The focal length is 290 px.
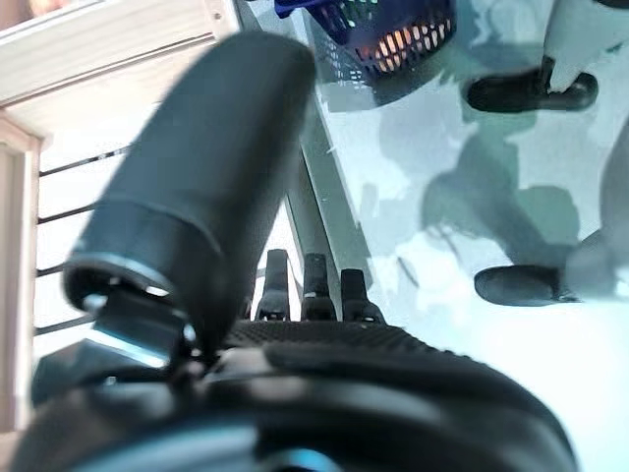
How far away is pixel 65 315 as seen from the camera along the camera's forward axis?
0.357m

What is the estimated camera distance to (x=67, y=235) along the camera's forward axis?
0.386m

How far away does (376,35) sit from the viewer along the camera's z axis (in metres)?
0.556

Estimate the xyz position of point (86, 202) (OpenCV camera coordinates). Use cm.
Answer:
(-27.1, -4.8, 39.9)

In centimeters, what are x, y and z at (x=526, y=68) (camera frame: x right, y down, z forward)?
(46.4, -33.2, 56.8)

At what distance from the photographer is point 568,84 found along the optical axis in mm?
516

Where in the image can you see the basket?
(393, 40)

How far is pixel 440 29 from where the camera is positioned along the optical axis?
0.602m

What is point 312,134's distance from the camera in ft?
2.569

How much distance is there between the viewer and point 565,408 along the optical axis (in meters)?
0.473

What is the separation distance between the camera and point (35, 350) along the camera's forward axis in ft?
1.138
